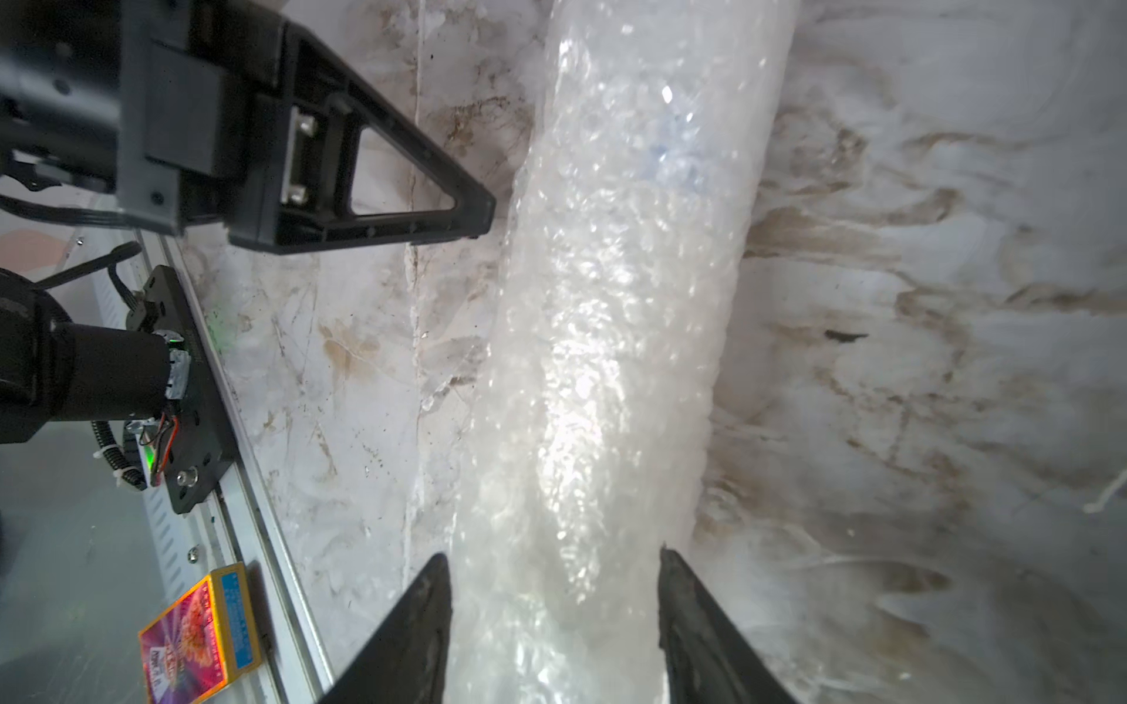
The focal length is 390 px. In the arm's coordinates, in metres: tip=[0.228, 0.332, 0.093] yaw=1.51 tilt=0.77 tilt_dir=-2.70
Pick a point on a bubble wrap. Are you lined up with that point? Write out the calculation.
Bubble wrap: at (640, 177)
Spot straight below the gripper: (635, 517)
Offset right in the picture ≈ 0.020 m
Offset up in the picture ≈ 0.102 m
Picture right, in the arm's axes = (cos(yaw), sin(yaw)) = (cos(1.51), sin(1.51)) = (0.061, 0.998)
Picture up, in the arm's axes = (-sin(yaw), cos(yaw)) = (-0.998, 0.061)
Move = offset right × picture right + offset up × picture up = 0.020 × (0.061, 0.998) + 0.102 × (-0.998, 0.061) = (-0.101, 0.026) m
New position = tip + move = (0.228, 0.332) + (-0.101, 0.026) = (0.127, 0.358) m
Length of the move = √((-0.101)² + 0.026²) = 0.104 m
Lined up (within 0.02 m)? 0.104 ≥ 0.02, so no
